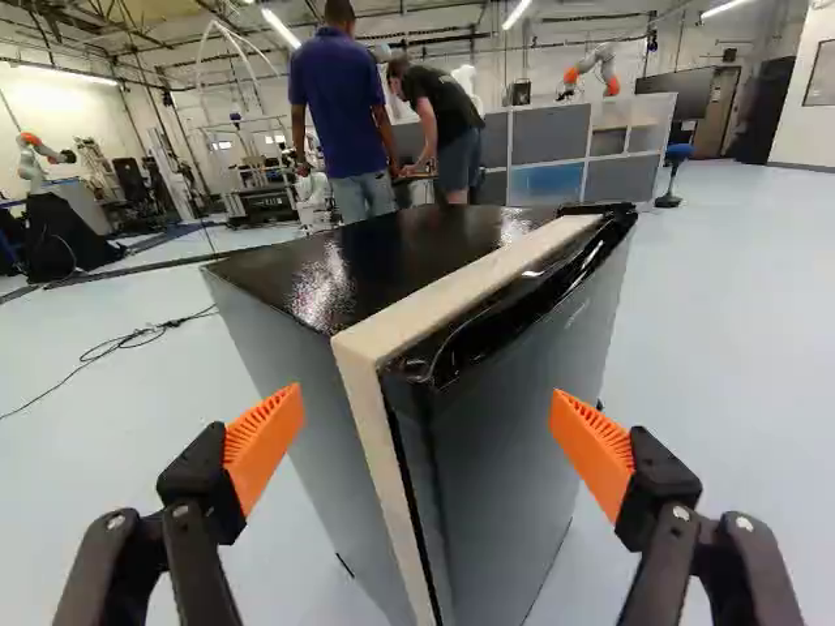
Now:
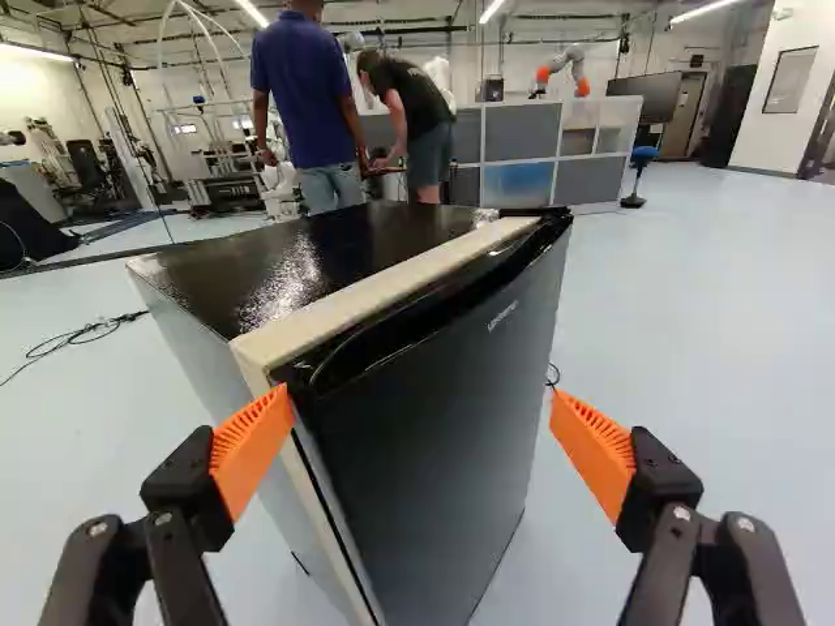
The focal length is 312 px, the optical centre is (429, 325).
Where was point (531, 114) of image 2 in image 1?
[560, 115]
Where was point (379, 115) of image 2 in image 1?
[408, 124]
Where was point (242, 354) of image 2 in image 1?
[345, 349]
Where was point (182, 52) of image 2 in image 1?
[218, 73]
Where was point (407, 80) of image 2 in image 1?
[439, 88]
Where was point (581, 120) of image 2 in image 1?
[611, 120]
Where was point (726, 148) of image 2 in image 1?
[764, 143]
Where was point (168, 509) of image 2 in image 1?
on the gripper
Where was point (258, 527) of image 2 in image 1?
[304, 527]
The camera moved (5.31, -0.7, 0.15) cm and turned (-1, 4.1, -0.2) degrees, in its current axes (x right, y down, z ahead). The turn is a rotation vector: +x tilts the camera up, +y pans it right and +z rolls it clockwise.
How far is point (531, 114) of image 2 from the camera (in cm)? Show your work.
Match in image 1: (560, 115)
Lens distortion: small
Without the rotation = (560, 115) rotated by (1, -4.1, 0.2) degrees = (537, 113)
Parallax in x = 537 − 531 = 6 px, too small to triangulate
Estimated depth ≈ 319.4 cm
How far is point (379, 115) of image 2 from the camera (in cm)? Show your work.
Match in image 1: (408, 124)
Lens distortion: small
Without the rotation = (408, 124) rotated by (1, -4.1, 0.2) degrees = (386, 115)
Parallax in x = 386 − 379 = 7 px, too small to triangulate
Estimated depth ≈ 283.7 cm
